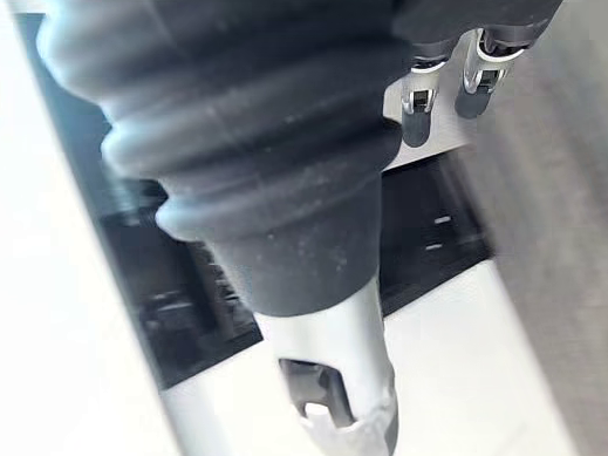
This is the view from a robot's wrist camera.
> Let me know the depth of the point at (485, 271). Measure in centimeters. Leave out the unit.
72.9
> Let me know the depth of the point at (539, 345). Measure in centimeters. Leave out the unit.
68.7
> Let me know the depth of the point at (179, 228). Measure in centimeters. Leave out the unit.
7.1
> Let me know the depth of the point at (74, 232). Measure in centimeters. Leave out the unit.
51.5
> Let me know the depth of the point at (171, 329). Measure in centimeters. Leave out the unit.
56.9
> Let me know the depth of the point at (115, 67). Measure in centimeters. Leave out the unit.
5.7
